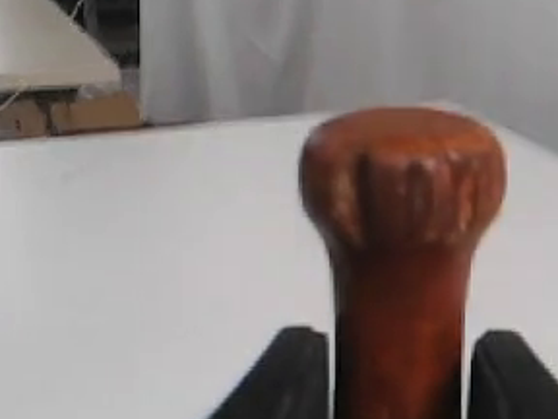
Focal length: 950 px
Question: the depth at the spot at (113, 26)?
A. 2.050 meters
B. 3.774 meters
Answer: B. 3.774 meters

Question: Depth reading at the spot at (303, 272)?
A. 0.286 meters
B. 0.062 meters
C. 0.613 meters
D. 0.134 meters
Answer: C. 0.613 meters

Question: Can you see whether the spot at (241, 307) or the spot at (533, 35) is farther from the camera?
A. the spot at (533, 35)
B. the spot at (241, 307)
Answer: A. the spot at (533, 35)

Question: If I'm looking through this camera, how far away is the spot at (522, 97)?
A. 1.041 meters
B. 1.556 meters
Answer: A. 1.041 meters

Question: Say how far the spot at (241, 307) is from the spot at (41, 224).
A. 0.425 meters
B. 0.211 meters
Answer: B. 0.211 meters

